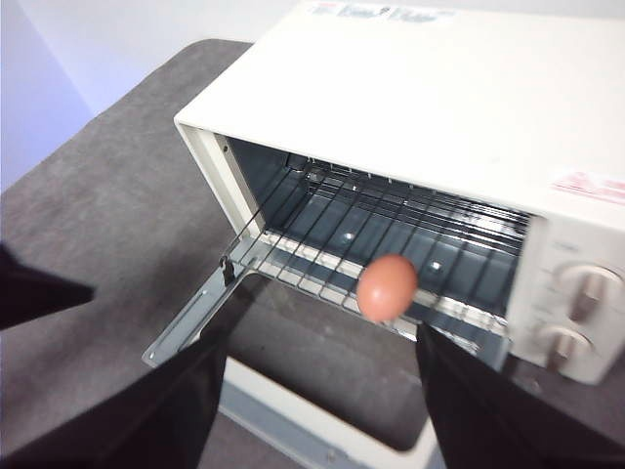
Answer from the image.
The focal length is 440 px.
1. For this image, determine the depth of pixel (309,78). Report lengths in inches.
Approximately 14.3 in.
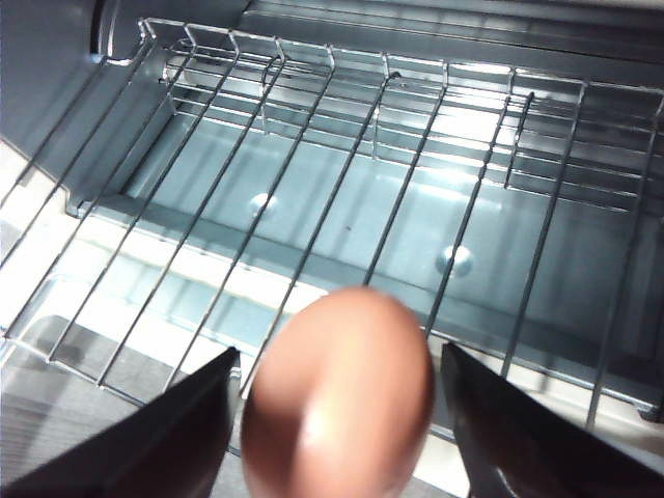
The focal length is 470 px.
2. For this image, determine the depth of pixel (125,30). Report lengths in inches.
Approximately 9.6 in.
